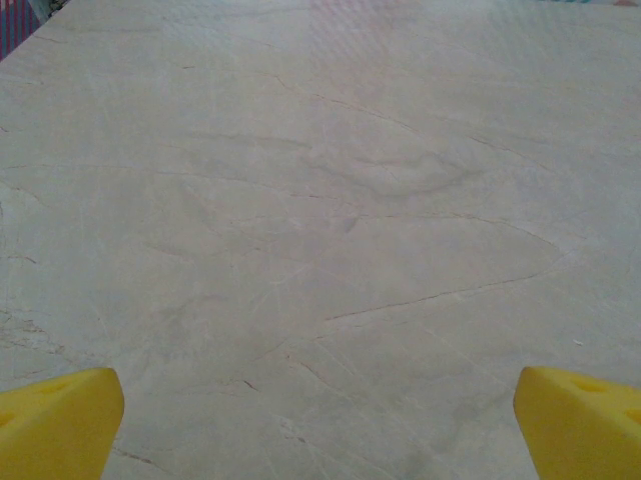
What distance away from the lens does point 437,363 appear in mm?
154

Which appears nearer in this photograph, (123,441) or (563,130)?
(123,441)

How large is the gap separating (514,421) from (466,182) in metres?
0.122

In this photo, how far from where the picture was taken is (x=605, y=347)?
0.159 metres

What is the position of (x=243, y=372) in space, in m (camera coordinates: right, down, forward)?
(-0.027, 0.050, 0.150)

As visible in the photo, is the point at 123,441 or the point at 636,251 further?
the point at 636,251

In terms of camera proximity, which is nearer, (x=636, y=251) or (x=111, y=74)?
(x=636, y=251)

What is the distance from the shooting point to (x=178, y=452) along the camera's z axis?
0.437 ft

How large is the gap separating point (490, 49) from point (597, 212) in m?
0.167

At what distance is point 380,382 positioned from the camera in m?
0.149

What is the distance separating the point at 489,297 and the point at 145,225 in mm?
164

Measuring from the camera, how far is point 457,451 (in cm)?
13.5

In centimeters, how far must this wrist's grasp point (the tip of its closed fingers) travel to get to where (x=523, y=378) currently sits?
4.8

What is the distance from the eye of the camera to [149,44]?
296 mm

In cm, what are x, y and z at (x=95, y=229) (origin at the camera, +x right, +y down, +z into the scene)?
(-10.7, -0.6, 19.0)

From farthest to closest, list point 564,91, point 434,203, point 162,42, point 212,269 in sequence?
1. point 162,42
2. point 564,91
3. point 434,203
4. point 212,269

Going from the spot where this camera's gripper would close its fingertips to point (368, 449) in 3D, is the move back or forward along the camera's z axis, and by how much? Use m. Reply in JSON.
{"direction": "forward", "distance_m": 0.042}

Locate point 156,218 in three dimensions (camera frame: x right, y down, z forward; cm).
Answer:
(-7.8, -1.1, 19.5)

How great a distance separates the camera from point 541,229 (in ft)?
0.641

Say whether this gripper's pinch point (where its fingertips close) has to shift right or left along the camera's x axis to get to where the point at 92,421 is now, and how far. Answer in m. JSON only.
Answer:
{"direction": "left", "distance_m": 0.048}

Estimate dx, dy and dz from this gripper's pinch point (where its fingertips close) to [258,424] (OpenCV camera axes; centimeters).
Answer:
(-2.1, 3.0, 4.6)

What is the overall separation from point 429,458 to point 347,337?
0.051 m

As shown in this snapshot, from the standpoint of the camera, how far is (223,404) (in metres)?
0.143

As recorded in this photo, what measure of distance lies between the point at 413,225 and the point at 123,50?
9.95 inches

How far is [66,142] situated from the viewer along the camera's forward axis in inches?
8.97

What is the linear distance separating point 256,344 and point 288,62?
21.3cm

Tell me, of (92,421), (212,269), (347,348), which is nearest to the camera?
(92,421)
